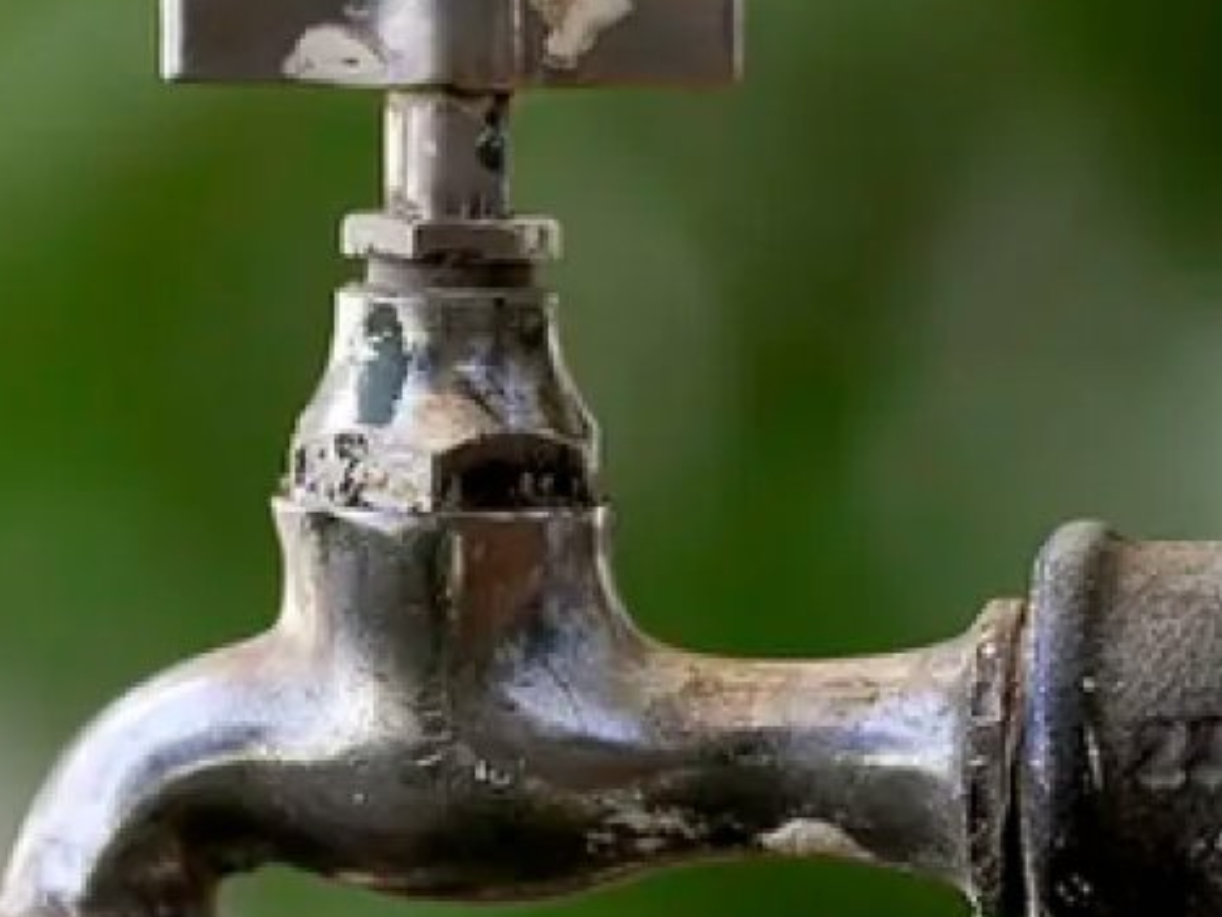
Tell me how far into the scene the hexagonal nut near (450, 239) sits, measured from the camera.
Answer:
about 39.6 centimeters
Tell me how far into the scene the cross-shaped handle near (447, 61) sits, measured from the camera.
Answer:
about 39.0 centimeters
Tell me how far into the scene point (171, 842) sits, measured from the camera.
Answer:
about 41.0 centimeters
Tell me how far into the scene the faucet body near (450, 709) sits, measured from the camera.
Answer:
about 40.1 centimeters
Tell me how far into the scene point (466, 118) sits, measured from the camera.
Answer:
about 39.6 centimeters
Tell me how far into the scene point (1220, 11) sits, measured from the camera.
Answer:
about 56.5 centimeters
